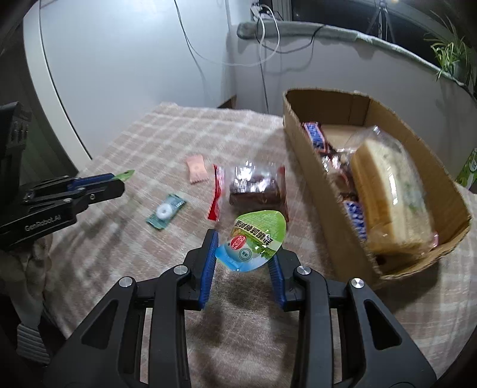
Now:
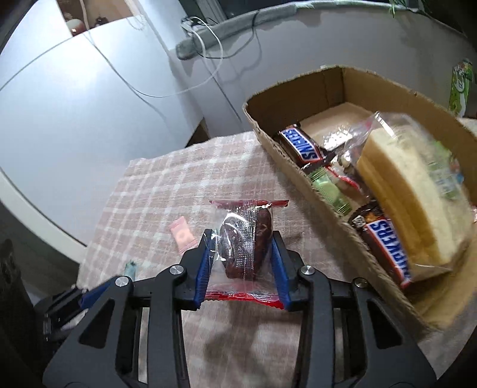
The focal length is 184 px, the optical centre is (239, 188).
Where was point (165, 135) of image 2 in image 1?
[198, 95]
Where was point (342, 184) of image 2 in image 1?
[336, 174]
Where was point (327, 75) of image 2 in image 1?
[356, 99]
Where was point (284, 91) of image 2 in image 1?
[318, 96]
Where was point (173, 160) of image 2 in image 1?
[205, 113]
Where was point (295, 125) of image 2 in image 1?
[317, 123]
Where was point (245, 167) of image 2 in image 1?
[266, 139]
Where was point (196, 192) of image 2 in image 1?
[218, 142]
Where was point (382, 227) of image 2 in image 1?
[354, 207]
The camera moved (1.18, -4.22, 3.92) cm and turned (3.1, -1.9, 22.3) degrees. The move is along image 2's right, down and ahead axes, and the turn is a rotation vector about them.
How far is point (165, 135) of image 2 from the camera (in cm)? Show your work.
In image 1: (198, 95)
Lens distortion: too large to triangulate
Depth by eye ≈ 50.3 cm
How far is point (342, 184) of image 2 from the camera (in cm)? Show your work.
In image 1: (336, 174)
Lens distortion: too large to triangulate
Depth by eye ≈ 13.7 cm
